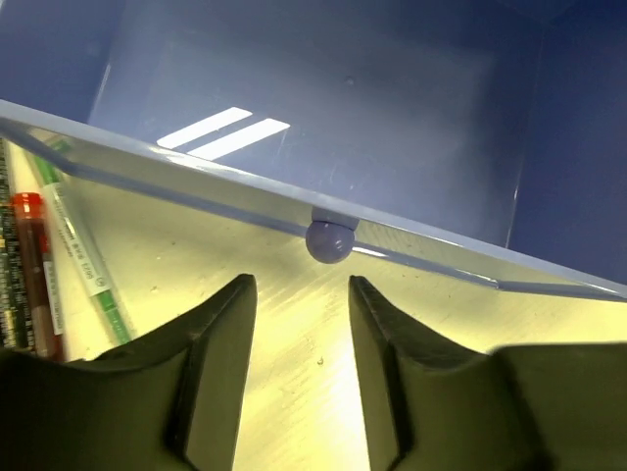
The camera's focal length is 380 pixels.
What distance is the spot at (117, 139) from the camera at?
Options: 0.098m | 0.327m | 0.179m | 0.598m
0.098m
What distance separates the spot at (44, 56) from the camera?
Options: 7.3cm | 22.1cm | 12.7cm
12.7cm
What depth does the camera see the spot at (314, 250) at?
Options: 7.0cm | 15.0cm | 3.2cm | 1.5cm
15.0cm
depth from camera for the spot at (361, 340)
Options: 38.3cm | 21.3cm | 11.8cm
11.8cm
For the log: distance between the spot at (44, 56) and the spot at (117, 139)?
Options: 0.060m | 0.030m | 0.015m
0.060m
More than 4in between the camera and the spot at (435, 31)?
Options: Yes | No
Yes
